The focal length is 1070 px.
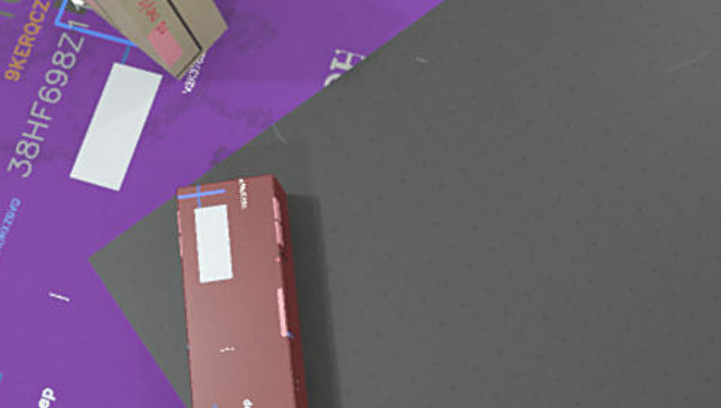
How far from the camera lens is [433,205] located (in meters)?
0.51

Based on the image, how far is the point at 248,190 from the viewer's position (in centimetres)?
48.5

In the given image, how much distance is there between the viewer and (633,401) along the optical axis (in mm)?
473

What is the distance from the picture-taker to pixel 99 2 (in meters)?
0.51

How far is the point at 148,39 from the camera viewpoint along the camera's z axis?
49.2cm

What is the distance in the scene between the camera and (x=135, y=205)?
1.726 feet

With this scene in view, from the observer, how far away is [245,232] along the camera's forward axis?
48.0 cm

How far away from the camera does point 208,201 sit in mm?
486

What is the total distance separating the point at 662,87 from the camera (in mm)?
509
